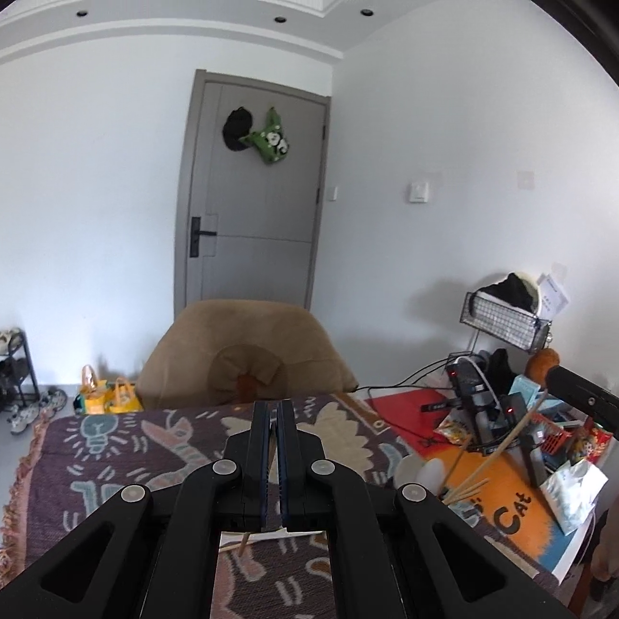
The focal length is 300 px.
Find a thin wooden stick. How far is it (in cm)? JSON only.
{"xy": [243, 544], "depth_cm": 30.4}
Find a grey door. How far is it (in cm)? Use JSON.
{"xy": [254, 201], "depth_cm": 159.5}
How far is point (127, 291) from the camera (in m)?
1.537
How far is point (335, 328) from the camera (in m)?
1.666
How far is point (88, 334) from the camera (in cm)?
153.7
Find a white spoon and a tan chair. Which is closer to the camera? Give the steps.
White spoon: pixel (431, 474), depth ≈ 26.3 cm
Tan chair: pixel (245, 354), depth ≈ 77.3 cm
Comparison: 26.3 < 77.3
Closer to the camera: white spoon
